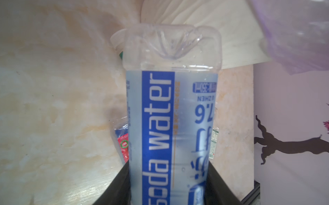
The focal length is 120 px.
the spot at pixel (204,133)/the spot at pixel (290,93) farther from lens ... spot at pixel (290,93)
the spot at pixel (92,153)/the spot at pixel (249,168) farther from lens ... spot at pixel (249,168)
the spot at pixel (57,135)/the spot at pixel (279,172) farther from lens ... spot at pixel (279,172)
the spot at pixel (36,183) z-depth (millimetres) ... 174
